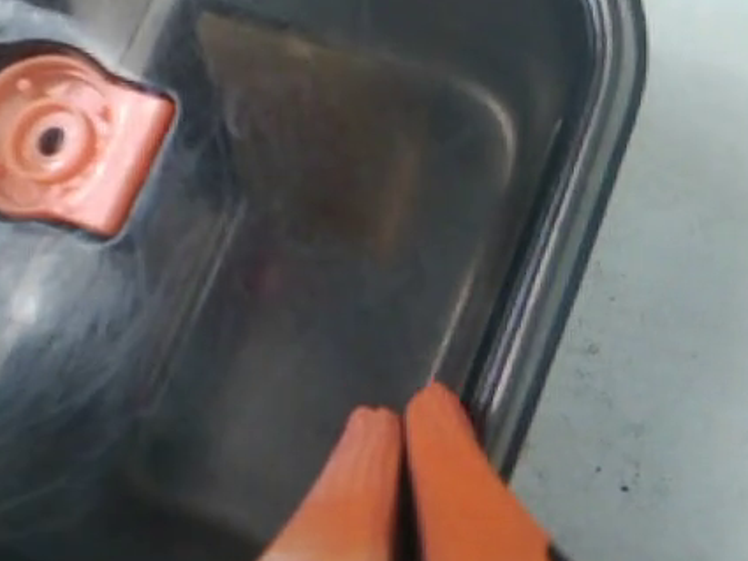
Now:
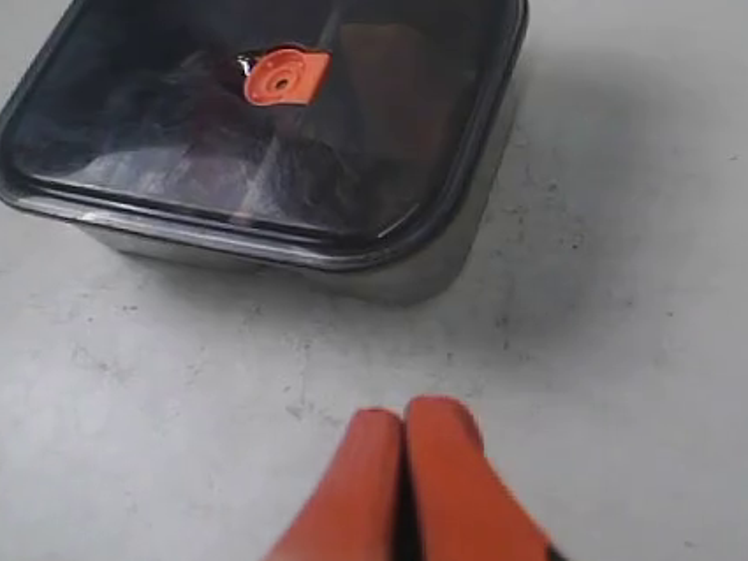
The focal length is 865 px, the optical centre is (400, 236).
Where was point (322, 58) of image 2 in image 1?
[150, 108]
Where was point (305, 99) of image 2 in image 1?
[105, 218]
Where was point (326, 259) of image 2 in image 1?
out of view
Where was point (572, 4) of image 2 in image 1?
out of view
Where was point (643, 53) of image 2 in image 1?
out of view
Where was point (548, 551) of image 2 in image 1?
on the gripper
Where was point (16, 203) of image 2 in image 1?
out of view
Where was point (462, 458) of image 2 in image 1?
on the gripper
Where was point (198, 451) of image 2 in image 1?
out of view
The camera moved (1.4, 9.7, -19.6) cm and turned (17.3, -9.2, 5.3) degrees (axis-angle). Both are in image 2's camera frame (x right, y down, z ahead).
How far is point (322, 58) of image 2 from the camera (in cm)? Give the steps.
Same point in image 1: (150, 108)
Lens distortion: small
Without the rotation = (150, 108) rotated by (-17.3, 9.2, -5.3) degrees = (297, 388)
Disparity in y = 388 - 58 = 330 px
Pixels from centre = 388 - 236 = 152 px
Depth = (focal length × move down - pixels from centre × move ahead) / disparity = (865 × 9.7 - 152 × (-19.6)) / 330 = (8390.5 - (-2979.2)) / 330 = 11369.7 / 330 = 34.5 cm
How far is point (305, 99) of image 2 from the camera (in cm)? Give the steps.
Same point in image 1: (105, 218)
Lens distortion: small
Without the rotation = (105, 218) rotated by (-17.3, 9.2, -5.3) degrees = (256, 503)
Disparity in y = 503 - 99 = 404 px
Pixels from centre = 503 - 236 = 267 px
Depth = (focal length × move down - pixels from centre × move ahead) / disparity = (865 × 9.7 - 267 × (-19.6)) / 404 = (8390.5 - (-5233.2)) / 404 = 13623.7 / 404 = 33.7 cm
